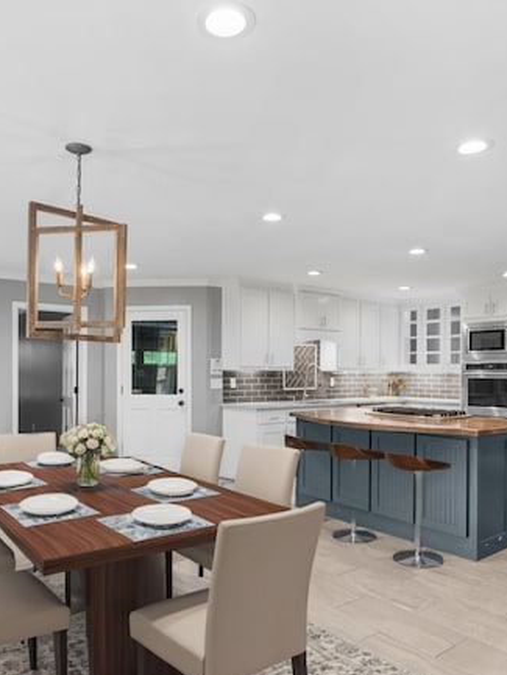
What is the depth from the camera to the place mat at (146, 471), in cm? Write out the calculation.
Edges: (100, 470), (165, 472)
Actual size parallel to the image plane ~ 37.7 cm
Apparent size = sqrt((165 - 100)**2 + (472 - 470)**2) = 65 px
Focal length ~ 570 px
Distance = focal length * actual size / apparent size = 570 * 37.7 / 65 = 330.6 cm
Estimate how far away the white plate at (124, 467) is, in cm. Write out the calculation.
Edges: (99, 466), (148, 466)
Actual size parallel to the image plane ~ 28.4 cm
Apparent size = 148 - 99 = 49 px
Distance = focal length * actual size / apparent size = 570 * 28.4 / 49 = 330.4 cm
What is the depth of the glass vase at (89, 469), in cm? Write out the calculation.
Edges: (87, 454), (87, 487)
Actual size parallel to the image plane ~ 16.4 cm
Apparent size = 487 - 454 = 33 px
Distance = focal length * actual size / apparent size = 570 * 16.4 / 33 = 283.3 cm
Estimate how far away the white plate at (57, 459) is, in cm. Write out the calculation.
Edges: (35, 460), (74, 460)
Actual size parallel to the image plane ~ 23.6 cm
Apparent size = 74 - 35 = 39 px
Distance = focal length * actual size / apparent size = 570 * 23.6 / 39 = 344.9 cm
